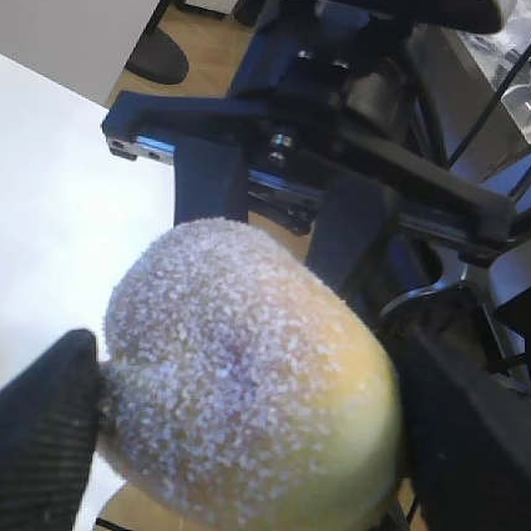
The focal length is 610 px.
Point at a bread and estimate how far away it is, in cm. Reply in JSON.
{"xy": [253, 411], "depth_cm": 9.7}
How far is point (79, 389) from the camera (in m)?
0.10
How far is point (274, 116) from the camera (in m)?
0.20
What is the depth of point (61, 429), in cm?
9.6
